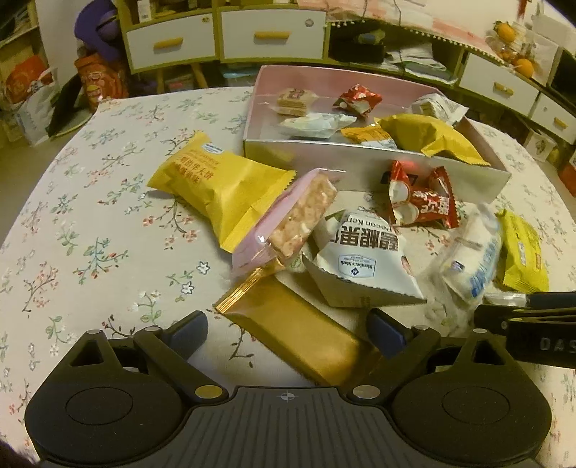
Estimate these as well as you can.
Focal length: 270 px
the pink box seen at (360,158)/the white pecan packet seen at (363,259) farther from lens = The pink box
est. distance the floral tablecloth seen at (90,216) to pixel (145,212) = 2.6 inches
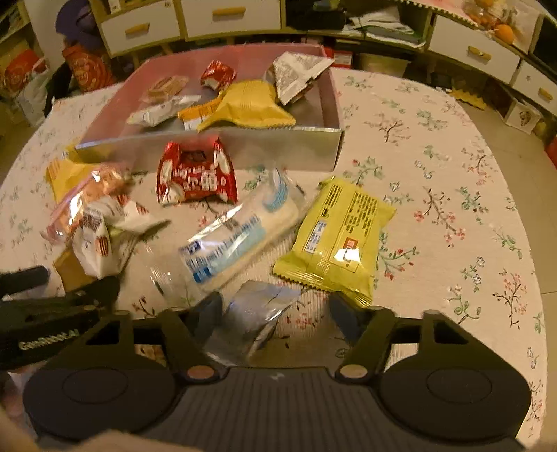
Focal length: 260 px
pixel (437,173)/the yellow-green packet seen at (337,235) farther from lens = Pixel (437,173)
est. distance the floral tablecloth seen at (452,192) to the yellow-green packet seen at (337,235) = 5.9 inches
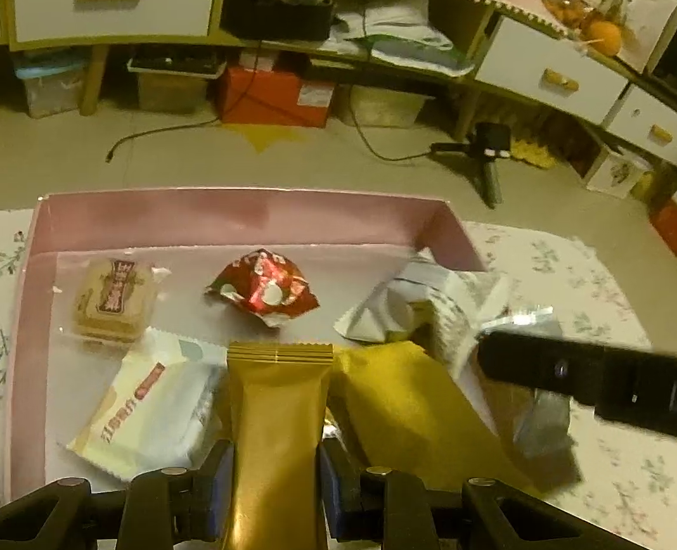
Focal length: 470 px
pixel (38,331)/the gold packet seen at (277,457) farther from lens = Pixel (38,331)
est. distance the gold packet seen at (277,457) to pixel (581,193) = 56.5 inches
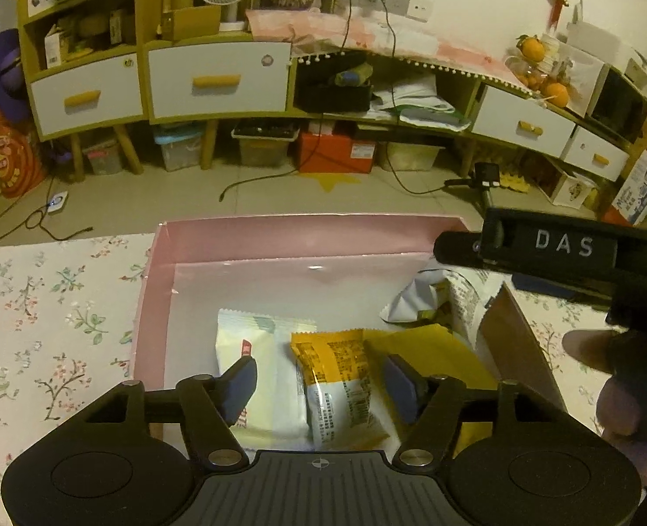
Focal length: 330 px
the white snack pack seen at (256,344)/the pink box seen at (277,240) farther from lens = The pink box
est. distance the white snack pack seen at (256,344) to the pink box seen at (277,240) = 3.7 inches
